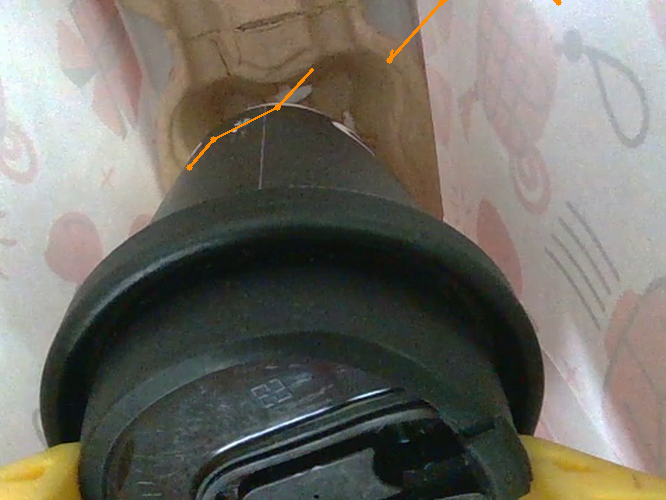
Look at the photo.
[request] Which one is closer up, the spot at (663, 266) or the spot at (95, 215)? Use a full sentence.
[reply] Looking at the spot at (663, 266) and the spot at (95, 215), what sits nearer the lens is the spot at (663, 266).
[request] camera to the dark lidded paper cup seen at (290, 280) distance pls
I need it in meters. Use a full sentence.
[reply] The dark lidded paper cup seen at (290, 280) has a depth from the camera of 0.073 m.
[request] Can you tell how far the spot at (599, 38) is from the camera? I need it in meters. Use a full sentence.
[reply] The camera sees the spot at (599, 38) at a depth of 0.094 m.
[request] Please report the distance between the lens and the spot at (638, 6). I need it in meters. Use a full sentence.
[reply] From the lens, the spot at (638, 6) is about 0.083 m away.
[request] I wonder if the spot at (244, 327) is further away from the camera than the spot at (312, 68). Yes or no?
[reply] No
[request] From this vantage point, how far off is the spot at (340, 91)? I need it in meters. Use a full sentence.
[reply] The spot at (340, 91) appears at a camera distance of 0.213 m.
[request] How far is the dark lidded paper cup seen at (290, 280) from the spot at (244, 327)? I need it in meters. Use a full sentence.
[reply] The distance separating the dark lidded paper cup seen at (290, 280) and the spot at (244, 327) is roughly 0.010 m.
